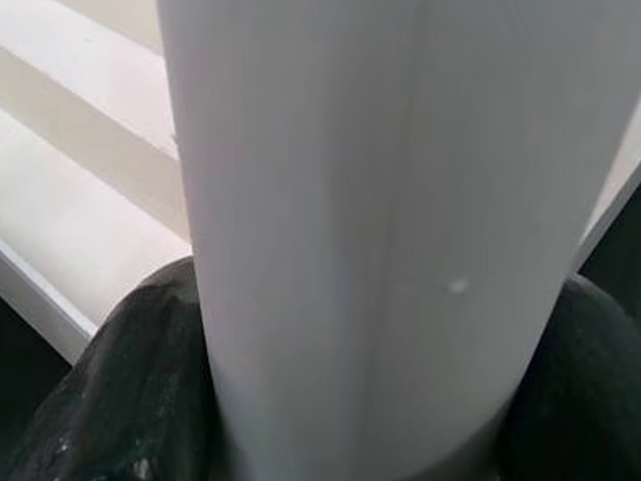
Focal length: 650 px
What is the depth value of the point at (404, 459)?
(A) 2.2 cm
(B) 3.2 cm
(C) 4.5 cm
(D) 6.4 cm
D
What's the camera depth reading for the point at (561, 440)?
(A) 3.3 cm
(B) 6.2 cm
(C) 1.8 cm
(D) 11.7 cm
B
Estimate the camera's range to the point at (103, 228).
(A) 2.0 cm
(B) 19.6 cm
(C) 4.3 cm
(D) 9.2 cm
B
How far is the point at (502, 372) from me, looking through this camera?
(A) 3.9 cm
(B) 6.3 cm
B
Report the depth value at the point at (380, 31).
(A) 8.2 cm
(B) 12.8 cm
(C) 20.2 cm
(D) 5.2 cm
D
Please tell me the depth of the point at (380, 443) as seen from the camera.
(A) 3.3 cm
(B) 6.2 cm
B
